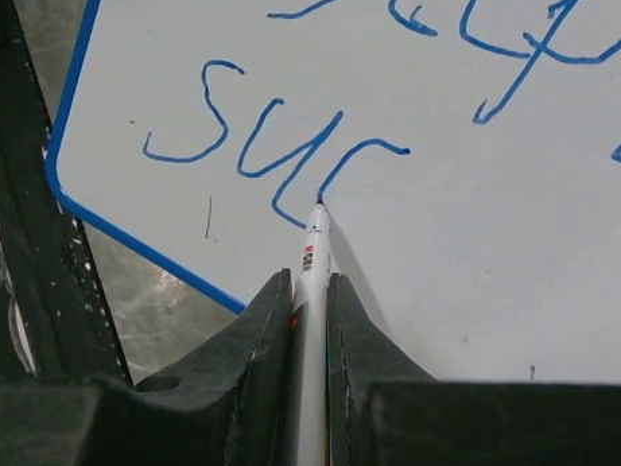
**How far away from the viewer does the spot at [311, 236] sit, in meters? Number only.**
0.176

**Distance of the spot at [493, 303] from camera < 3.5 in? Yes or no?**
no

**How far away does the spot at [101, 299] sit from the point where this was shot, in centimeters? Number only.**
42.8

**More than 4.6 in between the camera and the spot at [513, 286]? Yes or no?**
yes

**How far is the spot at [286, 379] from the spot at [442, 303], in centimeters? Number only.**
10.5

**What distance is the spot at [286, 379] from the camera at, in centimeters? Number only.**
10.8

